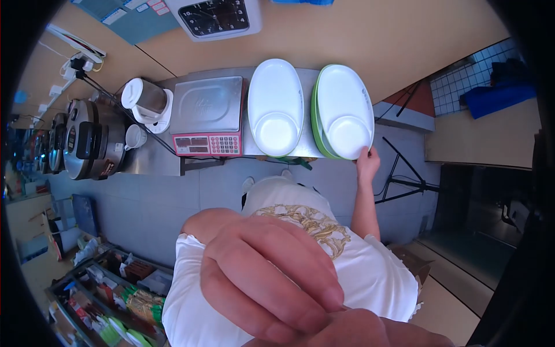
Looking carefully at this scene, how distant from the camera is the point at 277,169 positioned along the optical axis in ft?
4.936

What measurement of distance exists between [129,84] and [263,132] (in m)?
0.596

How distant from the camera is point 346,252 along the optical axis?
23.6 cm

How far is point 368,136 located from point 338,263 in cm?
47.9

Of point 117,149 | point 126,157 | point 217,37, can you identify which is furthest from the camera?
point 126,157

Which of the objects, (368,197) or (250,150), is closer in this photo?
(368,197)

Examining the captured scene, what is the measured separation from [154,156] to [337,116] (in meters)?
1.042

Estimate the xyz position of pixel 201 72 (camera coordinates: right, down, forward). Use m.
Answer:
(-0.367, -0.500, 0.708)

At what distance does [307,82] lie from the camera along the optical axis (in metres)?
0.712

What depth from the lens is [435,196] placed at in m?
1.573

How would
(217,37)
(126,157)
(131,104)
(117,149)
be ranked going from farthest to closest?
1. (126,157)
2. (117,149)
3. (131,104)
4. (217,37)

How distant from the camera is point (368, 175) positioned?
19.02 inches

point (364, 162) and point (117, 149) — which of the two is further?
point (117, 149)

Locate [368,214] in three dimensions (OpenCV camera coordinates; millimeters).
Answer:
(271, 117, 462)

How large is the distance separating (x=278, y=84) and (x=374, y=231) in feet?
1.908

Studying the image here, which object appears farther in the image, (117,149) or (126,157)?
(126,157)

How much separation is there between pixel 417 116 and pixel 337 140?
1505 millimetres

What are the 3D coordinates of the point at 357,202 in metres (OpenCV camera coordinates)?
(0.248, 0.084, 0.498)

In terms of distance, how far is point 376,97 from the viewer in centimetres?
87.9

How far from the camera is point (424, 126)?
1377mm

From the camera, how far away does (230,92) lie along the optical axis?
600 mm

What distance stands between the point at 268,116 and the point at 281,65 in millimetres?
204

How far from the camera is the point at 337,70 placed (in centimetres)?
56.4
